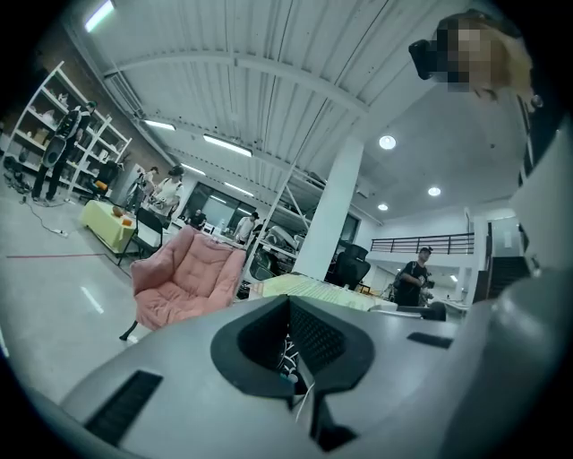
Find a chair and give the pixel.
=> (183, 279)
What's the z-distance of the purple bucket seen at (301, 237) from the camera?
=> This image doesn't seem to have a purple bucket in it.
